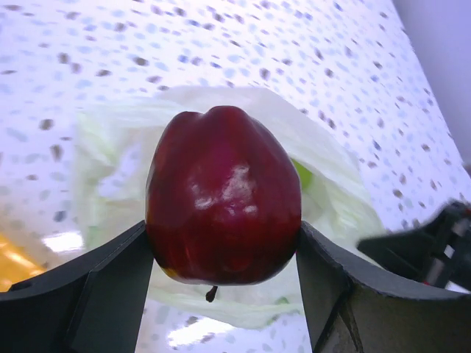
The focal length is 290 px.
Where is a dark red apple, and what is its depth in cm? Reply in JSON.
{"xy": [223, 202], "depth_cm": 11.2}
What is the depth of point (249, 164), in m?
0.118
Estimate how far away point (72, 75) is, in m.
0.433
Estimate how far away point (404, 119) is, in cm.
59.4
